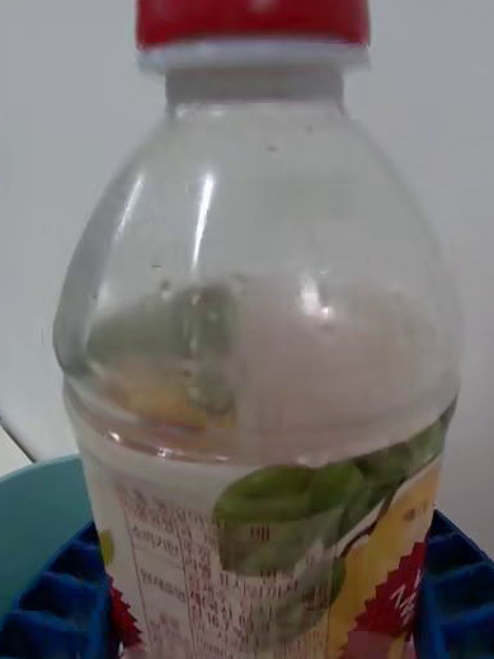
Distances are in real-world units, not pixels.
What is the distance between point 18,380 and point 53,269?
0.275m

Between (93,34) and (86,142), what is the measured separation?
62 millimetres

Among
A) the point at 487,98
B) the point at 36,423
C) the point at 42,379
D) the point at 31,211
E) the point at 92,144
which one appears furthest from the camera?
the point at 36,423

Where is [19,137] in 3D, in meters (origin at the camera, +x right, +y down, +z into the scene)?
(-0.181, -0.152, 0.405)

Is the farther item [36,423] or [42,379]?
[36,423]

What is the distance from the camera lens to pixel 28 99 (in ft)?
1.220

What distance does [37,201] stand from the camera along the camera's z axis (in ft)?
1.359

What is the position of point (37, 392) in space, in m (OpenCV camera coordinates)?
(-0.248, 0.075, 0.593)

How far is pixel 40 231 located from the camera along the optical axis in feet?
1.420

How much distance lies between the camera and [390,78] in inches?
6.69

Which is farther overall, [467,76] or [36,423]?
[36,423]

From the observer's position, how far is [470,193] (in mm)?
161

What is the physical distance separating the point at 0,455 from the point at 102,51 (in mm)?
624

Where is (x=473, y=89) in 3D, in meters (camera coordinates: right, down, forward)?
(0.069, -0.073, 0.152)

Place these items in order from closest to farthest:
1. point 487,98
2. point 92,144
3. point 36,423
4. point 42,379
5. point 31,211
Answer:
point 487,98, point 92,144, point 31,211, point 42,379, point 36,423

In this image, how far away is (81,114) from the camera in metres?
0.319

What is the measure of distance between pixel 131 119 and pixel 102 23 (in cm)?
5.1

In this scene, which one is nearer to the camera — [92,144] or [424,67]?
[424,67]

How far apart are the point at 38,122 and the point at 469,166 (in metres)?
0.322

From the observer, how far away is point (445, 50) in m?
0.154

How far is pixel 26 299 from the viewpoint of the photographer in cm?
51.8

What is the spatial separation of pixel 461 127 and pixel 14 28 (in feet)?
1.102

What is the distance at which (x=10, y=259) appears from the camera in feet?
1.702
